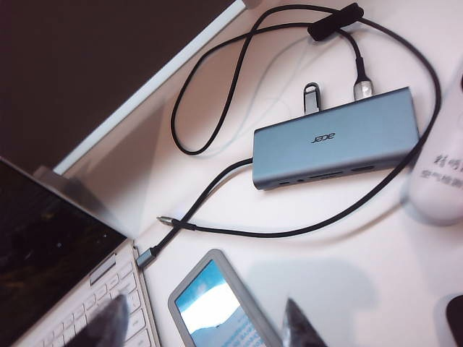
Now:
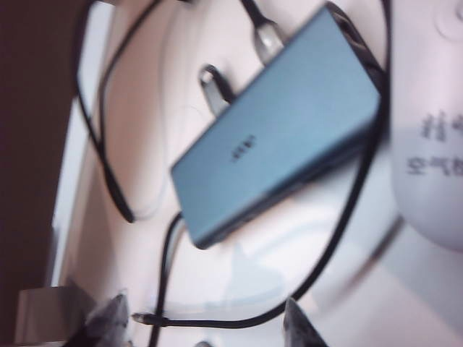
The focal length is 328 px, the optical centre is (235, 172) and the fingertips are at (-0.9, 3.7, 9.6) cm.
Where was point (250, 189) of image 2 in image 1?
[315, 162]
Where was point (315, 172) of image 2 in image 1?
[363, 166]
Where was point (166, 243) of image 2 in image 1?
[220, 177]
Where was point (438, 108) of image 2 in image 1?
[446, 153]
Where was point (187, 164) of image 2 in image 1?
[271, 132]
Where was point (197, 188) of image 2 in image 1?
[274, 148]
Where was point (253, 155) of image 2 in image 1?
[328, 143]
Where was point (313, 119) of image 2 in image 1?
[376, 139]
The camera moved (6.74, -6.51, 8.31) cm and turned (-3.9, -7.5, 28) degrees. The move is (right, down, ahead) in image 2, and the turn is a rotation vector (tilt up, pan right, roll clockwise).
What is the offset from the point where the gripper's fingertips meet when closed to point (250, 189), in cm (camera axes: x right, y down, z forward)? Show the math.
Match in image 1: (315, 162)
Lens distortion: small
Corrected for the turn = (315, 162) rotated by (3.9, 7.5, -28) degrees = (341, 91)
Shift in y = 91 - 189 = -98 px
Pixels from centre = 91 - 172 = -81 px
Depth = (focal length * move down - pixels from centre * move ahead) / shift = (328 * (-6.51) - (-81) * 8.31) / (-98) = (-2135.28 - (-673.11)) / (-98) = -1462.17 / (-98) = 14.9 cm
Right of the camera = (x - centre x) * depth / focal length = (250 - 235) * 14.9 / 328 = 0.7 cm
Down from the camera = (y - centre y) * depth / focal length = (189 - 172) * 14.9 / 328 = 0.8 cm
Offset = (right, down, depth) - fingertips = (0.7, 0.8, 14.9) - (-0.9, 3.7, 9.6) = (1.6, -2.9, 5.3) cm
Is that point where the fingertips would close? no
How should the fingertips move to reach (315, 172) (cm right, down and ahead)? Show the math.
Match in image 1: (363, 166)
Lens distortion: small
Corrected for the turn = (363, 166) rotated by (3.9, 7.5, -28) degrees = (390, 69)
Shift in y = 69 - 172 = -103 px
Pixels from centre = 69 - 172 = -103 px
Depth = (focal length * move down - pixels from centre * move ahead) / shift = (328 * (-6.51) - (-103) * 8.31) / (-103) = (-2135.28 - (-855.93)) / (-103) = -1279.35 / (-103) = 12.4 cm
Right of the camera = (x - centre x) * depth / focal length = (315 - 235) * 12.4 / 328 = 3.0 cm
Down from the camera = (y - centre y) * depth / focal length = (172 - 172) * 12.4 / 328 = 0.0 cm
Offset = (right, down, depth) - fingertips = (3.0, 0.0, 12.4) - (-0.9, 3.7, 9.6) = (3.9, -3.7, 2.8) cm
Is that point where the fingertips would close? no
